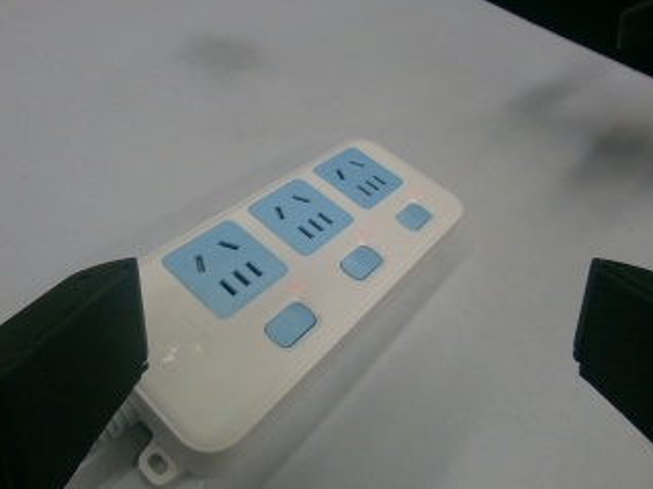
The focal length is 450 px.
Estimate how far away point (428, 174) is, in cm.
27.8
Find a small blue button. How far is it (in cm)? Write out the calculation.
Pixel: (291, 324)
Opposite edges: (273, 341), (305, 309)
Apparent size = √((305 - 273)² + (341 - 309)²) = 45 px
Physical size ≈ 1.7 cm
Depth = focal length × physical size / apparent size = 450 × 1.7 / 45 = 17.0 cm
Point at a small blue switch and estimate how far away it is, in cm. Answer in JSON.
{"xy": [414, 215], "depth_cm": 20.6}
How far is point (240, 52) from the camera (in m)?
0.330
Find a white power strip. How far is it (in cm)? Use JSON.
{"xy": [269, 281], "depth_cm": 16.6}
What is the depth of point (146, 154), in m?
0.238
